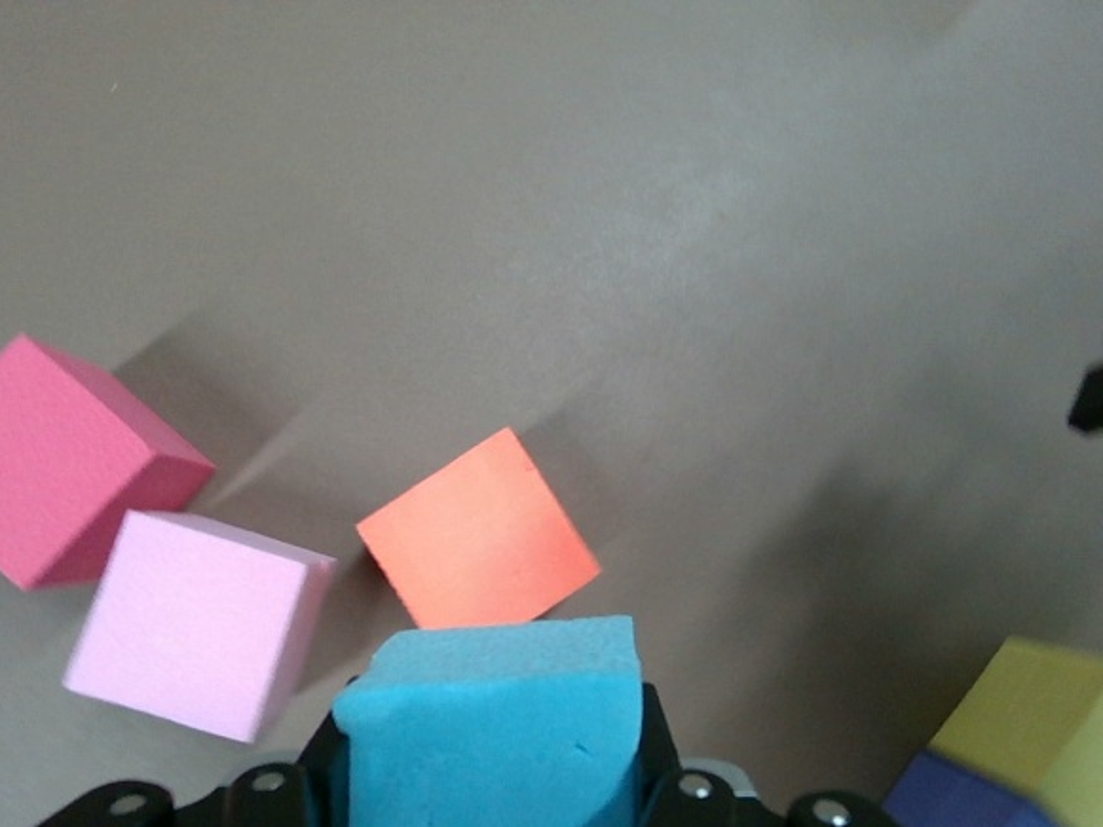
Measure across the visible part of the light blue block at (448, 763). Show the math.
Physical span ~ 4.9 cm
Edge pixels: (348, 763), (635, 763)
Span in pixels = 635 - 348 = 287 px
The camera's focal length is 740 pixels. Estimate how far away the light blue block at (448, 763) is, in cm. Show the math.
Distance = focal length * physical span / span in pixels = 740 * 4.9 / 287 = 12.6 cm
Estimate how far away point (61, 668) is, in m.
0.29
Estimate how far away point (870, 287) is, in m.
0.33
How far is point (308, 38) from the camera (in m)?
0.32
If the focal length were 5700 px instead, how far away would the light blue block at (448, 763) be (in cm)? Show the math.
Distance = focal length * physical span / span in pixels = 5700 * 4.9 / 287 = 97.3 cm
